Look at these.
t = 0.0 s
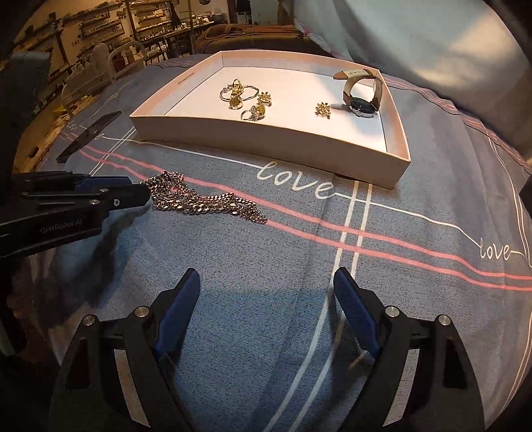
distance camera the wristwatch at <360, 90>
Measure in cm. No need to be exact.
roughly 26 cm
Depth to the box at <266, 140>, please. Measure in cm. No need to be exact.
roughly 17 cm
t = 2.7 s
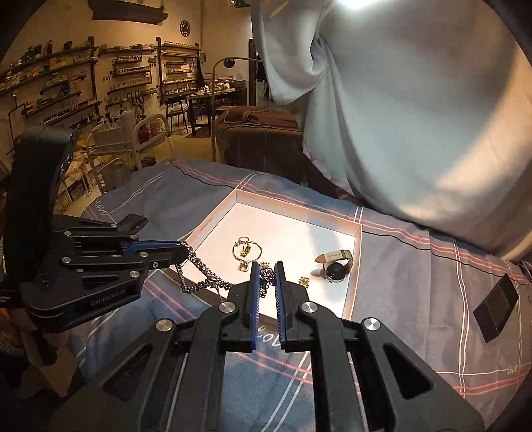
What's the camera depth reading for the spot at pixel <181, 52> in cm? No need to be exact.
roughly 325 cm
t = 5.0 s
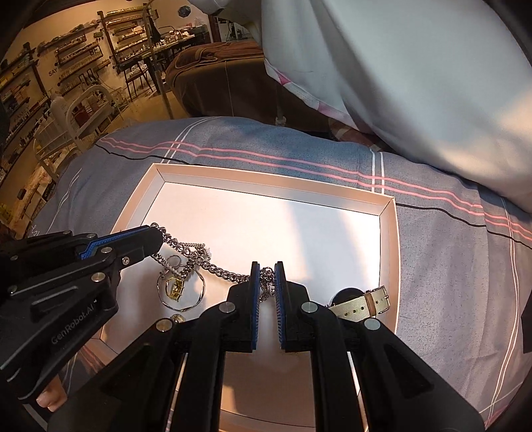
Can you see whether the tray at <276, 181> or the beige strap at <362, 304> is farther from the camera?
the tray
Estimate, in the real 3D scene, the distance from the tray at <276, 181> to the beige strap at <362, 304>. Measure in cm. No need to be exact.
roughly 15 cm
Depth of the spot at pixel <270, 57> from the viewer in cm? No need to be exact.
roughly 28 cm
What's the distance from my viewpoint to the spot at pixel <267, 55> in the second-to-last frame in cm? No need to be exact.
roughly 33 cm
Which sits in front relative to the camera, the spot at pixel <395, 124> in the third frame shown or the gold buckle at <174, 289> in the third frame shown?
the gold buckle at <174, 289> in the third frame shown
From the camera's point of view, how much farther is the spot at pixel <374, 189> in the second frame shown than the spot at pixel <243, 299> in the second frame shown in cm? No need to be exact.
roughly 39 cm
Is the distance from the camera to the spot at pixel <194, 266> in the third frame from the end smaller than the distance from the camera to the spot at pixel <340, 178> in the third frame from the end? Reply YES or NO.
YES
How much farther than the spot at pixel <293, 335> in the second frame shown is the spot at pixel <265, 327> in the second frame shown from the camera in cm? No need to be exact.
roughly 20 cm
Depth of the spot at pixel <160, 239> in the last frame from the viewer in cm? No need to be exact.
roughly 13 cm
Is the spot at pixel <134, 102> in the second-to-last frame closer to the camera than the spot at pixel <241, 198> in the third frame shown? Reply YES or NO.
NO
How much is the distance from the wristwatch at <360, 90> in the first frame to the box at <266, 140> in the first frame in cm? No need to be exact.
roughly 22 cm
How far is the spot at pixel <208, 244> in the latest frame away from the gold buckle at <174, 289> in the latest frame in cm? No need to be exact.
roughly 6 cm
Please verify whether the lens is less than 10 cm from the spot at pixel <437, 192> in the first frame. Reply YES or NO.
NO
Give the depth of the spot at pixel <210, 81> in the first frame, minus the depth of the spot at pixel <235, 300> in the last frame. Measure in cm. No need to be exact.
20 cm
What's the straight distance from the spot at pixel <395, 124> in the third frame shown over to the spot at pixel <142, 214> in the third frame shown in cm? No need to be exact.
roughly 39 cm
